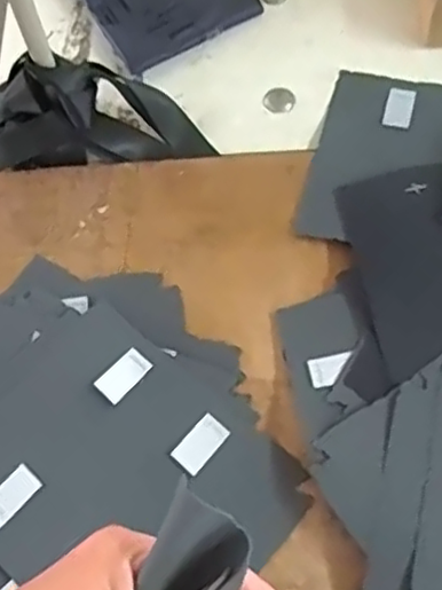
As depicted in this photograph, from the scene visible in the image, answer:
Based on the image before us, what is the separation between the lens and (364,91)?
1.945ft

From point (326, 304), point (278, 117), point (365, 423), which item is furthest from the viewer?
point (278, 117)

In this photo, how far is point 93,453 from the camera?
470mm

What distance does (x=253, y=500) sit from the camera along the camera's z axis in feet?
1.50

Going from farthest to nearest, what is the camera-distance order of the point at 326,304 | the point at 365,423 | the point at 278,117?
the point at 278,117, the point at 326,304, the point at 365,423

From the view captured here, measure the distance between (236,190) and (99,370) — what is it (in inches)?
6.78

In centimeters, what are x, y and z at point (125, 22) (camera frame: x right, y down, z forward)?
(-8.3, -23.7, 62.6)

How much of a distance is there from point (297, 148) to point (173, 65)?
5.19 inches

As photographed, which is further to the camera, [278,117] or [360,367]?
[278,117]

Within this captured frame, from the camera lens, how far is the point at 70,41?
2.089ft

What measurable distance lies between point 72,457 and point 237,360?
127mm

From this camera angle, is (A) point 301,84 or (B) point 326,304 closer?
(B) point 326,304

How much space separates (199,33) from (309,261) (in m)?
0.23

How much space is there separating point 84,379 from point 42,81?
0.23m

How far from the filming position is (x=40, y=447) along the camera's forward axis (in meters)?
0.47

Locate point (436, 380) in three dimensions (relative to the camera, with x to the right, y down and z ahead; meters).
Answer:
(0.134, 0.053, 0.458)

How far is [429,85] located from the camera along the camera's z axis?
0.59 m

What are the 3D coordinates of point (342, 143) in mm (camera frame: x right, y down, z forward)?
(94, -117, 566)

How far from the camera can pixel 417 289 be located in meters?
0.49

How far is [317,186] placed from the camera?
54.3 centimetres

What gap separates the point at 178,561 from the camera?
238 mm

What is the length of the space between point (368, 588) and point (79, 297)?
0.27 meters

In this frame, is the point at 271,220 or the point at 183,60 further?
the point at 183,60
